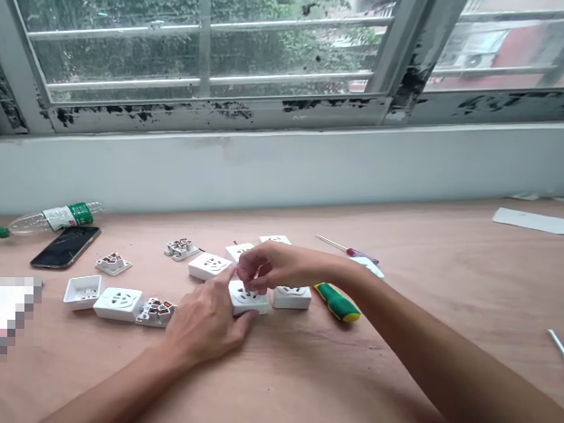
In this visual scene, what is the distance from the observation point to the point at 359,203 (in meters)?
0.80

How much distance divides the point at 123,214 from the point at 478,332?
2.242ft

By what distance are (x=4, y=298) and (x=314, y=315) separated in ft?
1.44

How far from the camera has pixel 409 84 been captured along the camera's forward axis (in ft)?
2.38

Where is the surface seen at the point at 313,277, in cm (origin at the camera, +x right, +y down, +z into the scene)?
(3.1, 9.2, 31.2)

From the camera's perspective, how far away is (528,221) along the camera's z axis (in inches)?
30.23

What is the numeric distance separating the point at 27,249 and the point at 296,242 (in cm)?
53.7

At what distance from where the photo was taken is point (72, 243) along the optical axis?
0.47 m

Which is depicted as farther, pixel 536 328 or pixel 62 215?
pixel 62 215

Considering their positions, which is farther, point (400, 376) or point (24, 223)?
point (24, 223)

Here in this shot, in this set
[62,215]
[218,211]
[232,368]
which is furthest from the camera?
[218,211]

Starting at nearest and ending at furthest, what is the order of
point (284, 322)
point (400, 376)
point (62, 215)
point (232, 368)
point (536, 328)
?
point (232, 368)
point (400, 376)
point (284, 322)
point (536, 328)
point (62, 215)

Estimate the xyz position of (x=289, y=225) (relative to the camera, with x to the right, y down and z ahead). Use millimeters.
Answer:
(14, 41, 645)

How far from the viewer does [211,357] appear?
0.933 feet

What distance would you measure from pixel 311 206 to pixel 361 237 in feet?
0.65

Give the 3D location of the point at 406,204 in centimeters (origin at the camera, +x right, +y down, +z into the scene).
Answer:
(27.9, -1.3, 82.9)

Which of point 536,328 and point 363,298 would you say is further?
point 536,328

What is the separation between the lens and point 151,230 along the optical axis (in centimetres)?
56.1

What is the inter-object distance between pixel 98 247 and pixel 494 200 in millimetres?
921

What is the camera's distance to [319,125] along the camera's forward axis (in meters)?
0.73

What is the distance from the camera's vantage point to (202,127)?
650 mm

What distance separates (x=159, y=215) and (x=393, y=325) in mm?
549

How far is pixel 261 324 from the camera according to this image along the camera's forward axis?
0.37 meters
